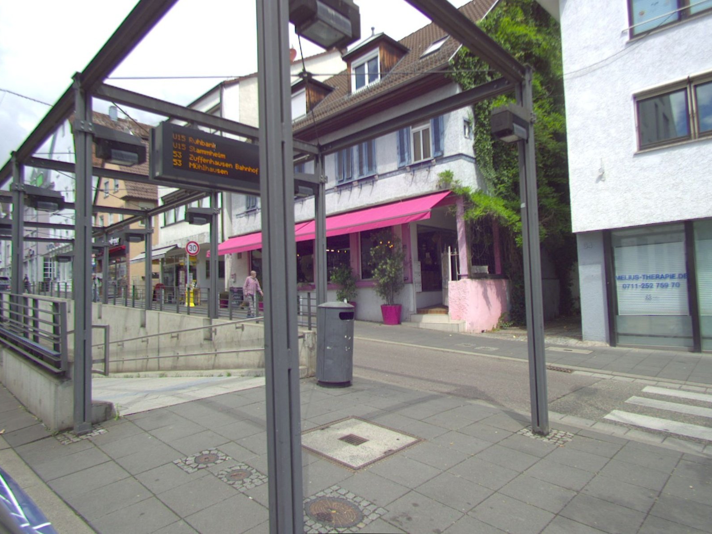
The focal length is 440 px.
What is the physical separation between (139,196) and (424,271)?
75.7ft

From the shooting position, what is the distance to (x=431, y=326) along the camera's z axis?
1259 cm

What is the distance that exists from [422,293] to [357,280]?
2238 mm

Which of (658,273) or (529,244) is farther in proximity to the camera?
(658,273)

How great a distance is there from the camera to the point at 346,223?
13822 mm

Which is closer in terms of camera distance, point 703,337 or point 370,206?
point 703,337

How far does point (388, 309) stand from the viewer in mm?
13526

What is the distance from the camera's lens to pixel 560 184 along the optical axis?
14880mm

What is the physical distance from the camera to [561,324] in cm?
1277

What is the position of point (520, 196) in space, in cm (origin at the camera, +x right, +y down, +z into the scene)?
(156, -65, 420)

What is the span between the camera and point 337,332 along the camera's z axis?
38.7ft

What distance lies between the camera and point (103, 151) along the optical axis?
4285mm

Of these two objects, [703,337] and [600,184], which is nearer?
[703,337]

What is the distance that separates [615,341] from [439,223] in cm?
711

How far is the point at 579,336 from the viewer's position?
10601 mm

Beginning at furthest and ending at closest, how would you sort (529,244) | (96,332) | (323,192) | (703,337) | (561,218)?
(561,218) → (96,332) → (703,337) → (323,192) → (529,244)

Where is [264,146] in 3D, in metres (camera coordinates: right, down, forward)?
(-0.40, -0.52, 1.96)

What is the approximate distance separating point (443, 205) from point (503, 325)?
446cm

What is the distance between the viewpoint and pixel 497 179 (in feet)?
44.0

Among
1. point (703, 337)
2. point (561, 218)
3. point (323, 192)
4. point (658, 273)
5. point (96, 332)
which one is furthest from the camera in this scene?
point (561, 218)

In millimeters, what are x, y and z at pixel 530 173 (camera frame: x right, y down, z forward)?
(1604, -839, 4072)

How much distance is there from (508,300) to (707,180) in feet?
20.4

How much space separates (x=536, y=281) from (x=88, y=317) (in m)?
13.0
